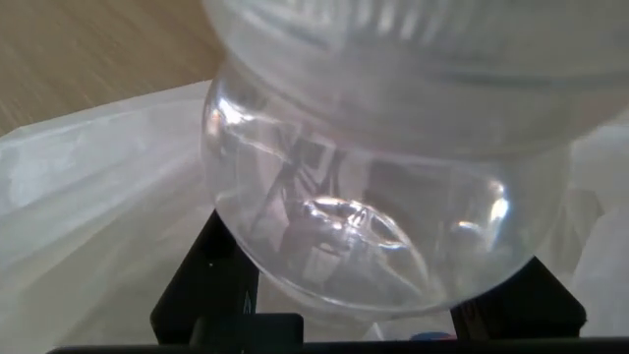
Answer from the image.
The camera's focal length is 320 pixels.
farthest of the spot at pixel <94, 261> and the spot at pixel <202, 82> ... the spot at pixel <202, 82>
foreground pick, the spot at pixel <47, 263> vs the spot at pixel <595, 263> ... the spot at pixel <47, 263>
3D dist the spot at pixel <47, 263> to the spot at pixel <595, 263> ... 0.30 m
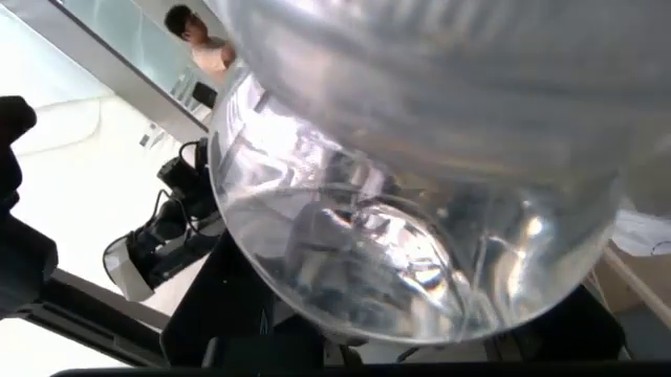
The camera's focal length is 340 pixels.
farthest of the spot at pixel <186, 217> and the spot at pixel <63, 297> ... the spot at pixel <186, 217>
foreground pick, the spot at pixel <13, 243> vs the spot at pixel <193, 172> ... the spot at pixel <13, 243>
3D dist the spot at pixel <187, 251> to the spot at pixel <104, 329> ... 0.36 m
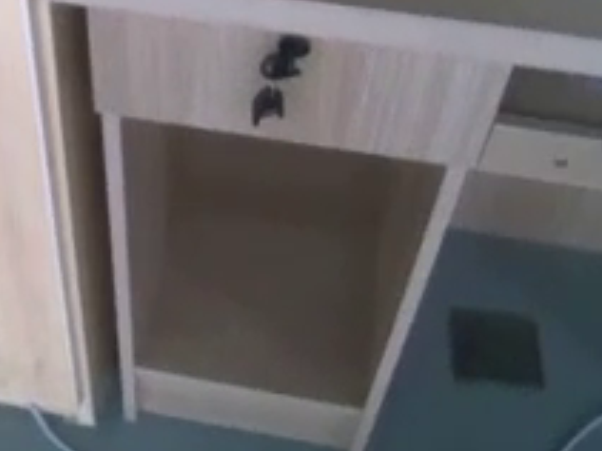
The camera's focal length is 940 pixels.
farthest of the spot at pixel <552, 49> and the spot at pixel <198, 161> ... the spot at pixel <198, 161>
3D dist the spot at pixel <443, 412> to the spot at pixel <529, 258> ... 0.24 m
